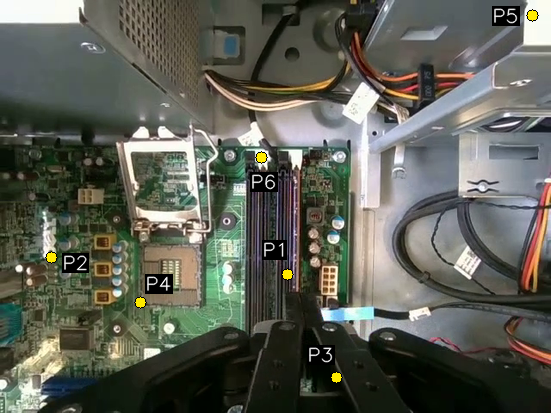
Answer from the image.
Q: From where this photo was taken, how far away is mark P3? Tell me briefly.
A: Roughly 8.8 centimeters.
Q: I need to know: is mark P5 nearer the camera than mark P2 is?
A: Yes
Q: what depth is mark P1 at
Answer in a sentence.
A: It's 22.2 centimeters away.
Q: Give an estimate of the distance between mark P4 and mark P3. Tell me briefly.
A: About 17.7 centimeters, straight-line.
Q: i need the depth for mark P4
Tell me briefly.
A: Approximately 22.8 centimeters.
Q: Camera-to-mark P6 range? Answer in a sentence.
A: I'd say 20.9 centimeters.
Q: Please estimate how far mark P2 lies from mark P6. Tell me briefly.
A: Looks like 16.1 centimeters.
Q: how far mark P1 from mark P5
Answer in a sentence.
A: They're about 17.5 centimeters apart.
